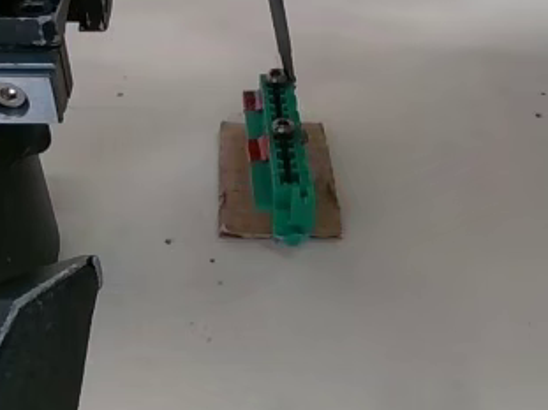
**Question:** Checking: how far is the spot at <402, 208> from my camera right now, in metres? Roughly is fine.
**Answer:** 0.17 metres from the camera.

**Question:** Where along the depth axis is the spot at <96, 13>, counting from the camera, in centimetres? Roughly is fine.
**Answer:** Looks like 12 centimetres.

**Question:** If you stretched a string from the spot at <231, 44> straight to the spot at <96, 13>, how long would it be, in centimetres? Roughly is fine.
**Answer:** approx 10 centimetres

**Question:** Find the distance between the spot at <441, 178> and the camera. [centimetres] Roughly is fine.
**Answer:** Close to 17 centimetres.

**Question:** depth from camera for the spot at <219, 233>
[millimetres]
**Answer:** It's about 158 millimetres away.

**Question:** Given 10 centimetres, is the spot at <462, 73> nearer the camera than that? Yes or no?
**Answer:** no

